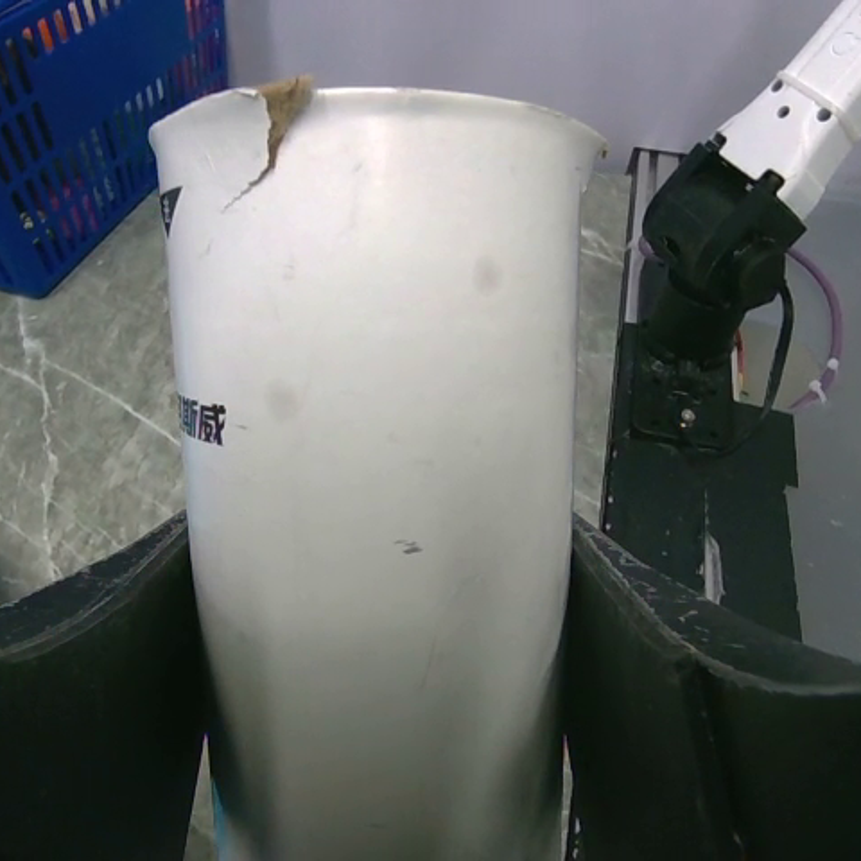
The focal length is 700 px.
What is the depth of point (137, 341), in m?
0.531
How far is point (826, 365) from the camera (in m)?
0.531
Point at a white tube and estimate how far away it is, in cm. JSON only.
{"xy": [375, 286], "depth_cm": 8.1}
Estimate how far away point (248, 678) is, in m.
0.097
